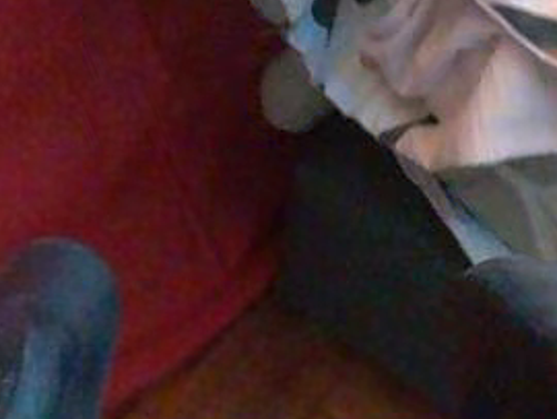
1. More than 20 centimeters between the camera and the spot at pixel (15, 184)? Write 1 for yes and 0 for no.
1
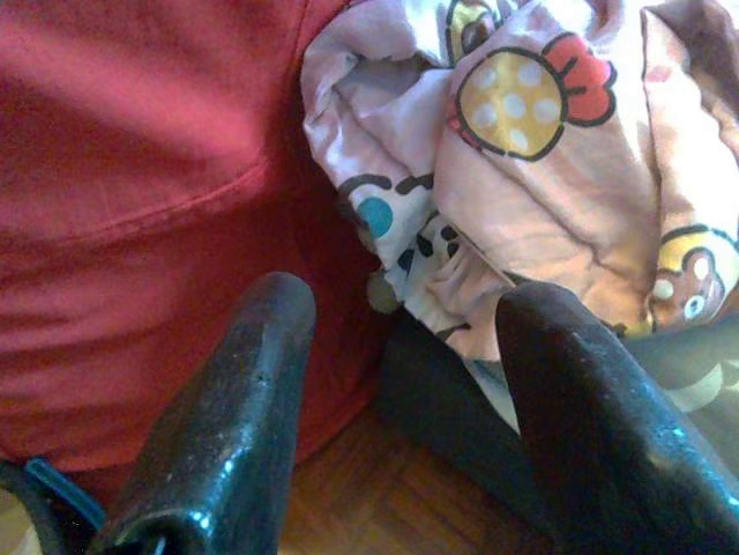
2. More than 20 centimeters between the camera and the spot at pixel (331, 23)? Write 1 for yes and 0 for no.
1
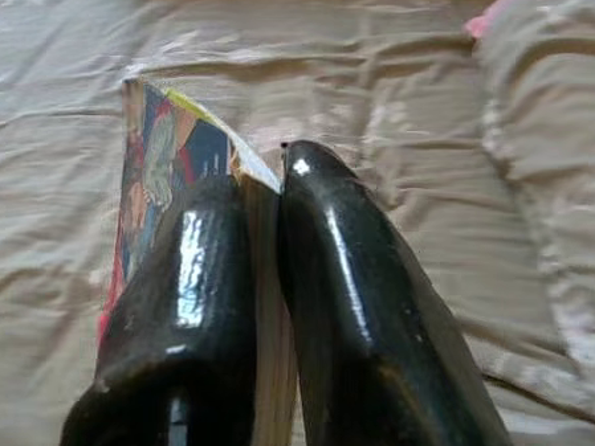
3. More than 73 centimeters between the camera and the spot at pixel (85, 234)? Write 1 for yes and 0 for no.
0
